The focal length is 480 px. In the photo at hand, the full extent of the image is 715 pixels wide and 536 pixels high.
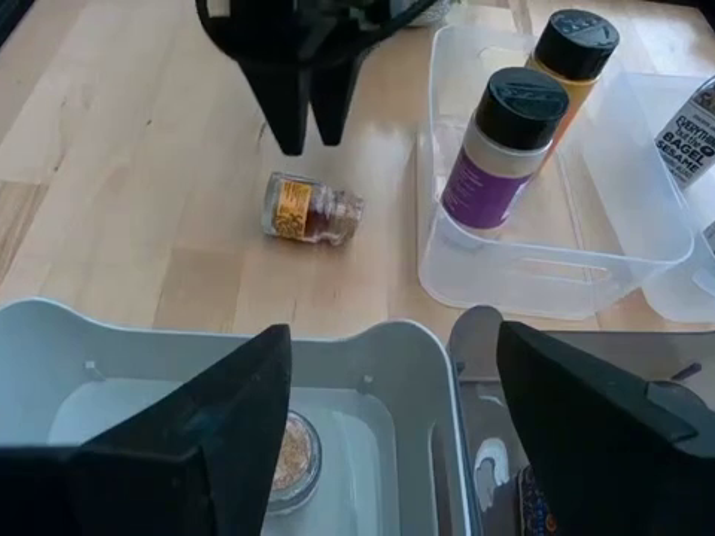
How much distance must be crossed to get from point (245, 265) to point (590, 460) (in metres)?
0.276

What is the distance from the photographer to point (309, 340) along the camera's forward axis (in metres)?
0.237

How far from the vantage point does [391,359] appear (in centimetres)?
24.5

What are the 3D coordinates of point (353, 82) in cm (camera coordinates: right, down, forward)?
(-0.3, -12.1, 31.4)

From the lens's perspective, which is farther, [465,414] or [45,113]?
[45,113]

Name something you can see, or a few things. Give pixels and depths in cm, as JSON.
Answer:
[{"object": "grey tray", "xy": [45, 335], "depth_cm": 21.8}]

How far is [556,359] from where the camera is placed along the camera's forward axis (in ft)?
0.278

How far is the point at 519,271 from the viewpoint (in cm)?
28.9

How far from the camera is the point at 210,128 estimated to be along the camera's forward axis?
15.60 inches

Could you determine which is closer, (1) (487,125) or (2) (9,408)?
(2) (9,408)

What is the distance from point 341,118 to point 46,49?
311 mm

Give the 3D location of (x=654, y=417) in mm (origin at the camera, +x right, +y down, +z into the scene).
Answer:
(39, 20, 65)

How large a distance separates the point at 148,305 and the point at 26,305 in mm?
96

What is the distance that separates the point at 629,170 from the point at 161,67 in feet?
1.320

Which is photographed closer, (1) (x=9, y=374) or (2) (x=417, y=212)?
(1) (x=9, y=374)

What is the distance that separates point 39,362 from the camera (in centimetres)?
22.5

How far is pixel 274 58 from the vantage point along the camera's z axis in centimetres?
23.2

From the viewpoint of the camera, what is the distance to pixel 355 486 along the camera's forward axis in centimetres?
25.2
